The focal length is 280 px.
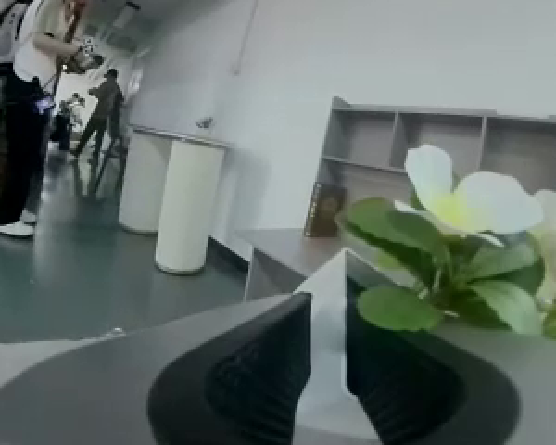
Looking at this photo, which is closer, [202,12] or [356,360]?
[356,360]

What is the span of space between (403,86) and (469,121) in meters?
0.354

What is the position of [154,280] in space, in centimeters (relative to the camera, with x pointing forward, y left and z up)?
(143.5, 62.9, -31.0)

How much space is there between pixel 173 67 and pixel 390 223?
355.1cm

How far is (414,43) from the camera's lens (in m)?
0.921

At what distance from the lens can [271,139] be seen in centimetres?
157.6

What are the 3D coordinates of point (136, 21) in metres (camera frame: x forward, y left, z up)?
(3.814, 2.560, 3.246)

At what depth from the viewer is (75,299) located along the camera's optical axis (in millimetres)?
1095

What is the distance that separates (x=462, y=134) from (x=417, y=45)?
0.448 meters

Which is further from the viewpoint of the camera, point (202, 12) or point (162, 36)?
point (162, 36)

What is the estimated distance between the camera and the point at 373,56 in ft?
3.511

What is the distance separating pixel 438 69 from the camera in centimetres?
86.2

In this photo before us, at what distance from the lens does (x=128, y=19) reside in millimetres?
3247

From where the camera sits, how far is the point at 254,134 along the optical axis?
169.7 cm

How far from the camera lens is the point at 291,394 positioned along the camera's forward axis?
0.326 feet

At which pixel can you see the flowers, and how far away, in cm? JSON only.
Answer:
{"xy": [486, 243], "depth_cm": 8.6}

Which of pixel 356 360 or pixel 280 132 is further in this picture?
pixel 280 132

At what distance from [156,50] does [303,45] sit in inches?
128.39
